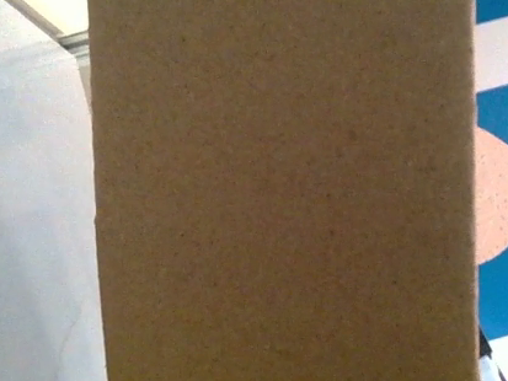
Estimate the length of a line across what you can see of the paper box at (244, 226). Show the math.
True size ≈ 5.1 cm
Edge pixels: (96, 228), (472, 223)
Size in the image = √((472 − 96)² + (228 − 223)²) = 376 px
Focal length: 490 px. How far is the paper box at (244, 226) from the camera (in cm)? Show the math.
Distance from the camera = focal length × true size / size in the image = 490 × 5.1 / 376 = 6.6 cm
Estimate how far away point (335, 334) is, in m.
0.065
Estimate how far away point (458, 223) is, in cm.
6.2
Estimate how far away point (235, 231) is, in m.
0.064
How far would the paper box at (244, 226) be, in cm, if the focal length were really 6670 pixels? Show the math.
Distance from the camera = focal length × true size / size in the image = 6670 × 5.1 / 376 = 90.5 cm
